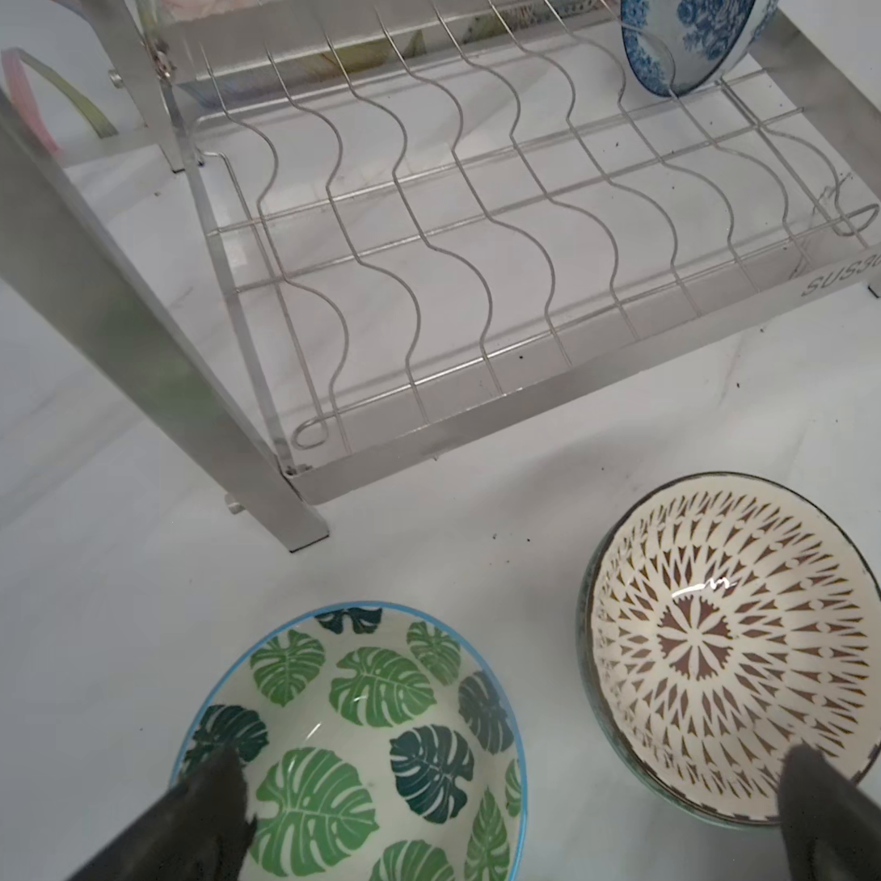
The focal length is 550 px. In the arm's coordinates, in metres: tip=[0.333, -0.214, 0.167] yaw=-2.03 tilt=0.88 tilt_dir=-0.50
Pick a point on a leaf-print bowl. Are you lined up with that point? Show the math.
Leaf-print bowl: at (362, 715)
Where the gripper would land if it went straight down: (493, 756)
Error right in the image: about -0.056 m
Error up in the image: about 0.015 m
Image right, in the arm's axes = (cos(yaw), sin(yaw)) = (cos(-2.03), sin(-2.03)) = (-0.443, -0.896)
Image up, in the arm's axes = (-sin(yaw), cos(yaw)) = (0.896, -0.443)
Move = error right * image right + error up * image up = -0.056 * (-0.443, -0.896) + 0.015 * (0.896, -0.443) = (0.038, 0.044) m
Target = tip + move = (0.333, -0.214) + (0.038, 0.044) = (0.371, -0.170) m
Length of the move = sqrt(0.038^2 + 0.044^2) = 0.058 m
Lined up (within 0.02 m)? 0.058 >= 0.02, so no
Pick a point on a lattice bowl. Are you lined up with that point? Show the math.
Lattice bowl: at (739, 655)
Where the gripper would land if it went straight down: (493, 756)
Error right in the image: about 0.110 m
Error up in the image: about 0.037 m
Image right, in the arm's axes = (cos(yaw), sin(yaw)) = (cos(-2.03), sin(-2.03)) = (-0.443, -0.896)
Image up, in the arm's axes = (-sin(yaw), cos(yaw)) = (0.896, -0.443)
Move = error right * image right + error up * image up = 0.110 * (-0.443, -0.896) + 0.037 * (0.896, -0.443) = (-0.016, -0.115) m
Target = tip + move = (0.333, -0.214) + (-0.016, -0.115) = (0.317, -0.329) m
Length of the move = sqrt((-0.016)^2 + (-0.115)^2) = 0.116 m
Lined up (within 0.02 m)? 0.116 >= 0.02, so no
